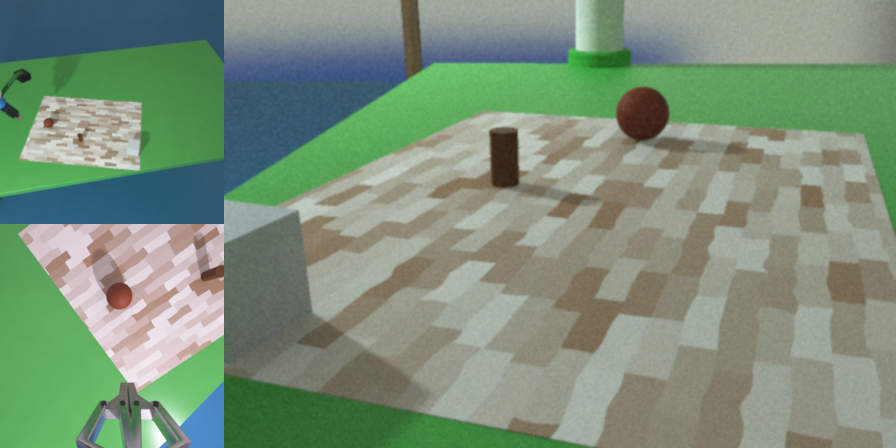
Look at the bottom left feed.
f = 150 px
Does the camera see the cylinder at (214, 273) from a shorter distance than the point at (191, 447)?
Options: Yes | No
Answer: Yes
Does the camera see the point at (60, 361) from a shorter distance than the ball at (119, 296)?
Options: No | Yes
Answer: No
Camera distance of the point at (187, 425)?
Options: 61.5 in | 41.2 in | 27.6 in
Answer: 41.2 in
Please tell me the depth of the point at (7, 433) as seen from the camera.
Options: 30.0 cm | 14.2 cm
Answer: 30.0 cm
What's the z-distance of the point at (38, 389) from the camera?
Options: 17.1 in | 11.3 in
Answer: 11.3 in
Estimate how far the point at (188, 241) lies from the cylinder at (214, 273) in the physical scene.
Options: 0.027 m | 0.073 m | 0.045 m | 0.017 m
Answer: 0.073 m
